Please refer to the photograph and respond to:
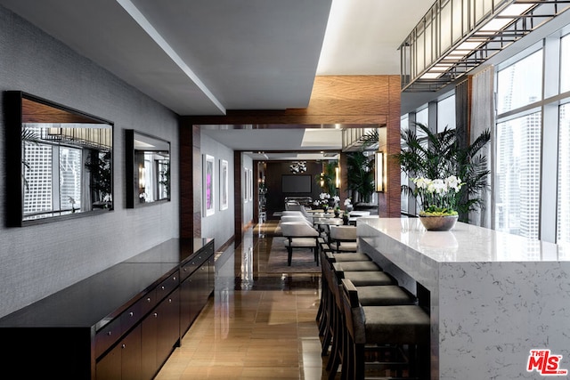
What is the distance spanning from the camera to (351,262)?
4371 mm

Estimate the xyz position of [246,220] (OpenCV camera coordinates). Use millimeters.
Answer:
(-1292, 1010, 15383)

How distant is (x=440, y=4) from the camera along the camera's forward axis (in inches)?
141

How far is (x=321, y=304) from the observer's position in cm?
470

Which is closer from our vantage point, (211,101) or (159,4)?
(159,4)

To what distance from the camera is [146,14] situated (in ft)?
9.34

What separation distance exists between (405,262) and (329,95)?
12.1ft

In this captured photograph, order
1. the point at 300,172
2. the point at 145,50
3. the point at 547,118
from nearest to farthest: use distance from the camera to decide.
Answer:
the point at 145,50, the point at 547,118, the point at 300,172

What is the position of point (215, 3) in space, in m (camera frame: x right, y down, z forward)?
(-0.41, -1.10, 2.72)

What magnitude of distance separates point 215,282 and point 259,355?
9.33 feet

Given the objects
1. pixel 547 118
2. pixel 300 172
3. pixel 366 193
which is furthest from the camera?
pixel 300 172

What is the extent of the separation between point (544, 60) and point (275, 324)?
161 inches

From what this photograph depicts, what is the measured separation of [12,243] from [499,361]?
2.66 metres

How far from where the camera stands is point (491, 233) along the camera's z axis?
358cm

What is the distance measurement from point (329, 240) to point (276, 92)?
3.86 meters

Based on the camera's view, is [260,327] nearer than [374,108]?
Yes

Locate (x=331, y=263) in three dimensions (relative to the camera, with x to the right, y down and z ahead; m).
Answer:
(0.33, 0.53, 3.29)

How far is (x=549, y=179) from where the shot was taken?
528 centimetres

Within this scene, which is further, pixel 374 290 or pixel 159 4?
pixel 374 290

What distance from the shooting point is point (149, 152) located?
4855 mm

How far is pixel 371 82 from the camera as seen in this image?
6191 millimetres

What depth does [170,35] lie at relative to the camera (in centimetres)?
325

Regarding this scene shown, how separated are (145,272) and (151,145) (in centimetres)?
175
